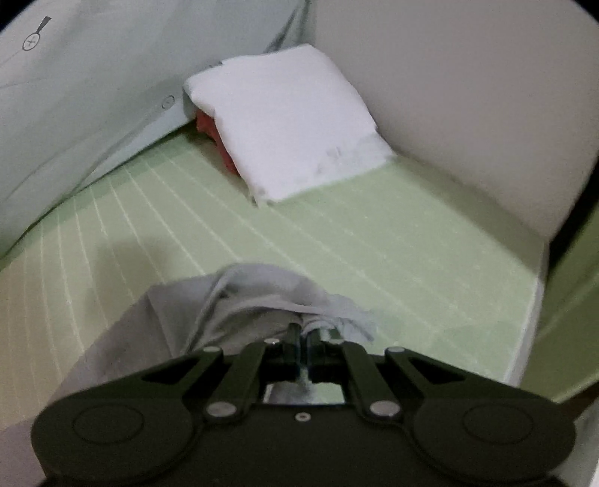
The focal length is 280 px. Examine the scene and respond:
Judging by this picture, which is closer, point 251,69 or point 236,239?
point 236,239

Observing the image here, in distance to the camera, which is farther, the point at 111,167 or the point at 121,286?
the point at 111,167

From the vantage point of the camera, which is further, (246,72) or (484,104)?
(246,72)

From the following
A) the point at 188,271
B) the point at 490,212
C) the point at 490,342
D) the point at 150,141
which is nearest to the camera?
the point at 490,342

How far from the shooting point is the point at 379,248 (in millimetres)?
302

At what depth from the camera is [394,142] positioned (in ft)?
1.563

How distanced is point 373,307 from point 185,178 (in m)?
0.339

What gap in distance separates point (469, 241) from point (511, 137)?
0.617 feet

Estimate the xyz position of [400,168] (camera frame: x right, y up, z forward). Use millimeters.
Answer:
(159, 149, 425)

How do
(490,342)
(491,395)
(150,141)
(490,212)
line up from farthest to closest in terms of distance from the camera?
(150,141) > (490,212) > (490,342) > (491,395)

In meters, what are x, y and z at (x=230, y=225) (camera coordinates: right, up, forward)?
(-0.088, 0.039, 0.324)

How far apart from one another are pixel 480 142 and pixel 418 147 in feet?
0.396

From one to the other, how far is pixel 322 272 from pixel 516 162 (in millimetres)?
353

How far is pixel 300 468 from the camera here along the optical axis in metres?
0.038

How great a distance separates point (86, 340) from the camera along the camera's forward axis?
21.2 centimetres

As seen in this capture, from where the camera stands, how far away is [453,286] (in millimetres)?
267

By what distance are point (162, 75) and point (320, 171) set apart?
332 millimetres

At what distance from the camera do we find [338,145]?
1.202 ft

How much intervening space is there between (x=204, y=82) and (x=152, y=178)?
0.190 m

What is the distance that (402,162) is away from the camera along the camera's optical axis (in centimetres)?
44.0

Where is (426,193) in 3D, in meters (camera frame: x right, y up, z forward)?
(0.183, 0.097, 0.380)

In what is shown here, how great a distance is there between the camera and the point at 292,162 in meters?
0.347

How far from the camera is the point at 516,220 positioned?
1.166 ft
